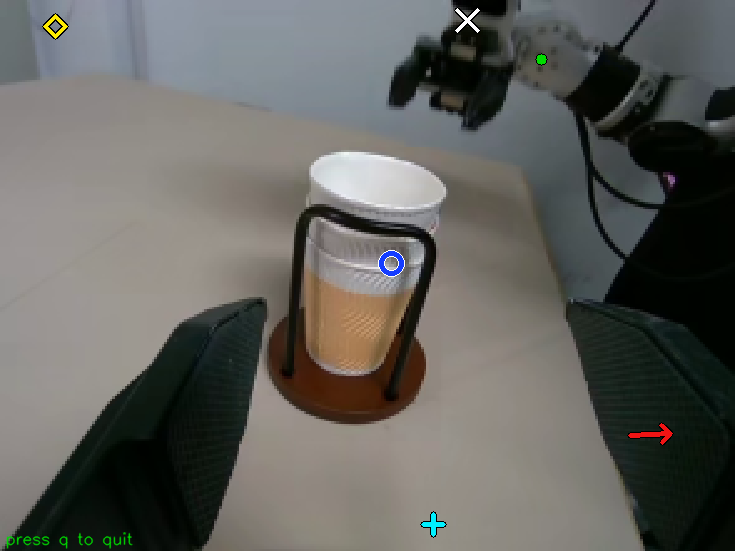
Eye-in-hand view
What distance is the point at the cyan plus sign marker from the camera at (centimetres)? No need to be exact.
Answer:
Approx. 22 centimeters
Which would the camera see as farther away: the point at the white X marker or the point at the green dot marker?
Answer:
The point at the green dot marker
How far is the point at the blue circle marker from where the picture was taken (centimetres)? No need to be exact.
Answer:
Approx. 23 centimeters
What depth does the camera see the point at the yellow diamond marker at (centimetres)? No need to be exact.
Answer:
Approx. 88 centimeters
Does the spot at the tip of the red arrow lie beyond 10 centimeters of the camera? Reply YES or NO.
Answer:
NO
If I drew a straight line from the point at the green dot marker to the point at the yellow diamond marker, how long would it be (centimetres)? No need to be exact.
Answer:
Approx. 96 centimeters
